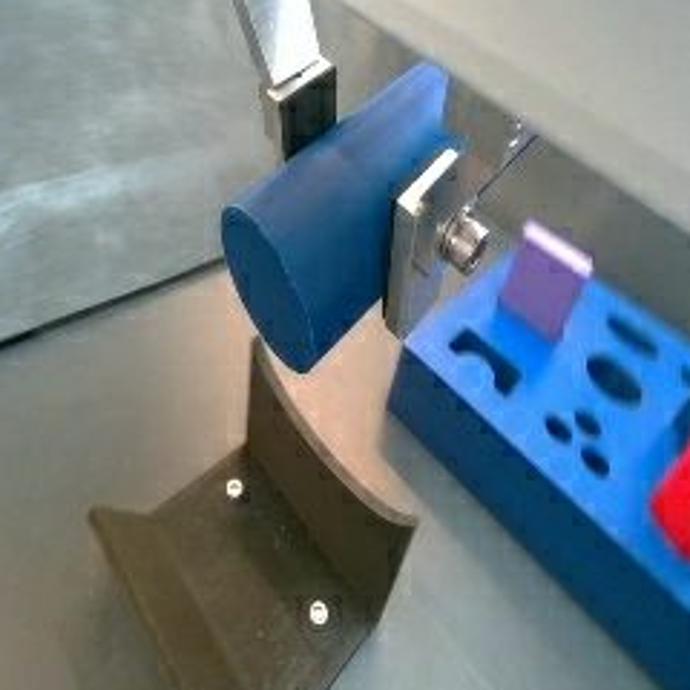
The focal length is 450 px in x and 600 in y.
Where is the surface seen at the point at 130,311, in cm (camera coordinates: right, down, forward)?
(-17.4, -2.0, 35.9)

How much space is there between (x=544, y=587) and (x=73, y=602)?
0.903 ft

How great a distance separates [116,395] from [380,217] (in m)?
0.256

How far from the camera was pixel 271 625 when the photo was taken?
0.233 meters

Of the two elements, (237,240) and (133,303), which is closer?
(237,240)

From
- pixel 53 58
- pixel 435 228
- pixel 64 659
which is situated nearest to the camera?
pixel 435 228

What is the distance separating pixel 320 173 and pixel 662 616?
26.9 cm

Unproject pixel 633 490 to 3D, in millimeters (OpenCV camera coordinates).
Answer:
(181, 68, 284)

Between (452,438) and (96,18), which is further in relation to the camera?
(96,18)

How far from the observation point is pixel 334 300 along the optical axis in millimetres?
117

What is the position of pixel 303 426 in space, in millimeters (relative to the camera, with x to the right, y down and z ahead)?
(-23, 34, 250)

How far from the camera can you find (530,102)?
7.1 centimetres

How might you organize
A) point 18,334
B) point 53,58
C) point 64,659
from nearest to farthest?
point 64,659 < point 18,334 < point 53,58

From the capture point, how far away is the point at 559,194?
534mm

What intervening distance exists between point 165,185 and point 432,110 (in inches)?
12.50

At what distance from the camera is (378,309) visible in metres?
0.429

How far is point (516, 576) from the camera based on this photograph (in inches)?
11.35

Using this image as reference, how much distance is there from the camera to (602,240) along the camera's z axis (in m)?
0.511

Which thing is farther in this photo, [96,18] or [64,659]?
[96,18]

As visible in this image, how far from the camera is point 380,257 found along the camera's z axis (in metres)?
0.126

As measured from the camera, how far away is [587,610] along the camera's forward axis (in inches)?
11.13

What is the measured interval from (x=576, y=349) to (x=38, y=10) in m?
0.473
